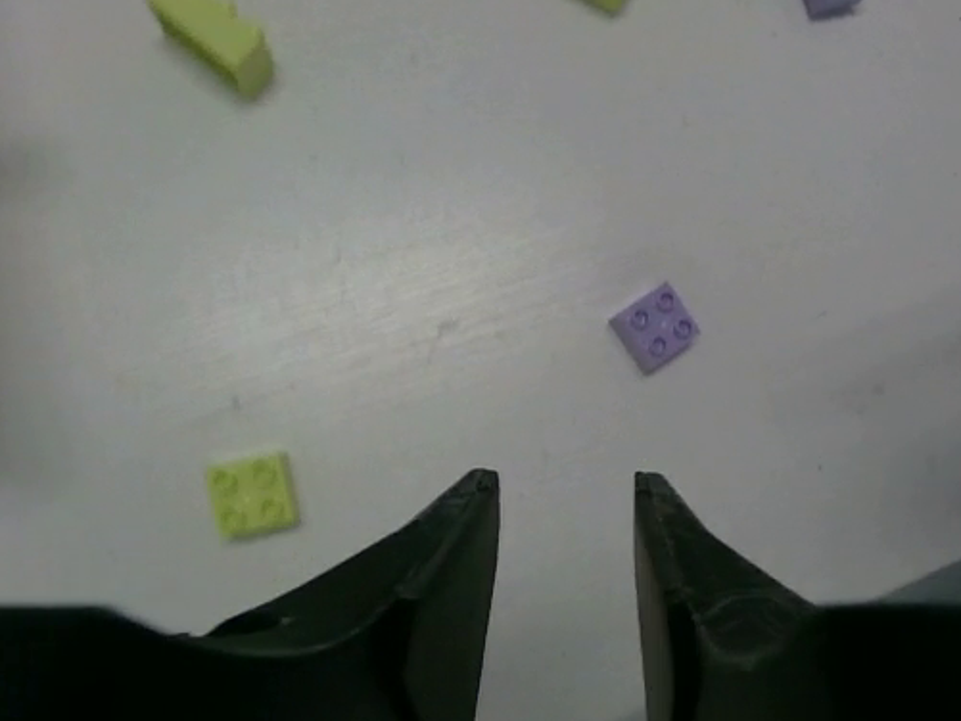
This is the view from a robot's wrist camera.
1. Starting at the lavender brick at <655, 326> in the picture, which direction, right or left, leads horizontally to the yellow-green lego at <204, 22>?
Left
2. Was the camera aimed too far left to have the lavender brick at <655, 326> centred?
Yes
3. If this photo were rotated 180 degrees, which would then sit nearer the bottom edge, the yellow-green lego at <204, 22> or the lavender brick at <655, 326>?
The yellow-green lego
